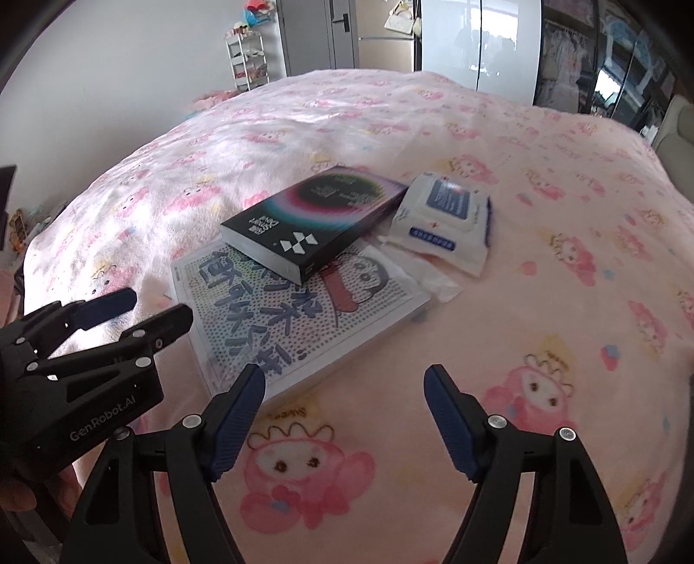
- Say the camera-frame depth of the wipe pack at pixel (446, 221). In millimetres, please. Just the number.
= 235
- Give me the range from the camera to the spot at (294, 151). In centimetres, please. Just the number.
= 36.0
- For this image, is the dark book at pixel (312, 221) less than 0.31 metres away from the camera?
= Yes
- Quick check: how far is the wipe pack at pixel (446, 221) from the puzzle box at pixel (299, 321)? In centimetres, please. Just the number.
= 16.6
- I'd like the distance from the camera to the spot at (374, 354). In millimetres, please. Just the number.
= 177
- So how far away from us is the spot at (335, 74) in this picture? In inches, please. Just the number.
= 34.4
